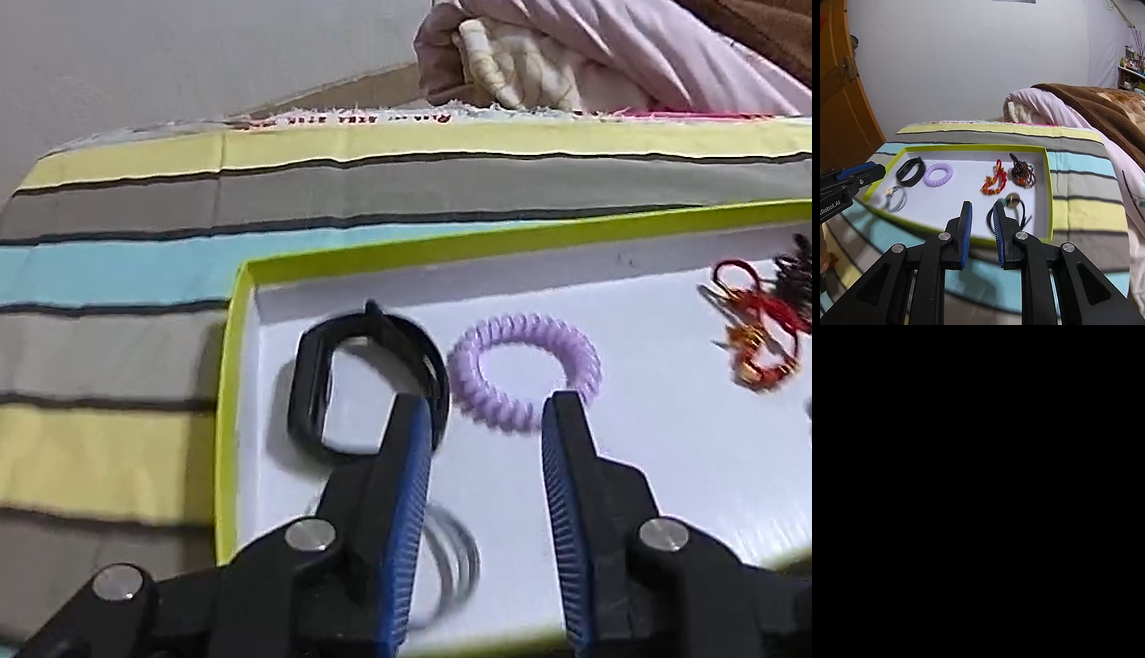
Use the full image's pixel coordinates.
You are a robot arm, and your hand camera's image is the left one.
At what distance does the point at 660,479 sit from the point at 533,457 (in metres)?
0.045

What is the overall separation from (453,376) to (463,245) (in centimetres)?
5.3

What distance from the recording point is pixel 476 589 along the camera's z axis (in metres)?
0.180

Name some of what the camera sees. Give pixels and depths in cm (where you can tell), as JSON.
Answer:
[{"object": "black wristband", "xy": [367, 381], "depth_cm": 23.6}, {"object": "pink quilt", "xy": [596, 32], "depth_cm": 52.3}, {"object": "lilac spiral hair tie", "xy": [522, 361]}, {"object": "red-and-gold bracelet", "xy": [756, 338]}, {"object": "striped cloth", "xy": [96, 281], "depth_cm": 27.7}, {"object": "dark beaded bracelet", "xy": [810, 281]}]

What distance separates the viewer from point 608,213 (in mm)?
302

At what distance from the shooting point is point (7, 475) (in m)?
0.205

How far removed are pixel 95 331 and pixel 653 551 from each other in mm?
248

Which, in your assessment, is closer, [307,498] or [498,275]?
[307,498]

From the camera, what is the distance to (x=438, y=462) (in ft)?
0.693

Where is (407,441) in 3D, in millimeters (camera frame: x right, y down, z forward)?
(0, 19, 107)

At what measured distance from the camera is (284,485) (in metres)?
0.207

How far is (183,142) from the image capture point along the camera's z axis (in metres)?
0.356

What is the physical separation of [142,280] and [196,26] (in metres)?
0.968

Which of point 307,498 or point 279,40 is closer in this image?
point 307,498

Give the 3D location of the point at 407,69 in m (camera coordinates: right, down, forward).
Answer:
(-0.006, -0.578, 1.348)

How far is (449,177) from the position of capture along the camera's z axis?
12.70 inches

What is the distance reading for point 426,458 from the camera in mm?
113

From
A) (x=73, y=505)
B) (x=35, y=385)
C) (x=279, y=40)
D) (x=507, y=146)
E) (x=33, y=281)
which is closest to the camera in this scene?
(x=73, y=505)
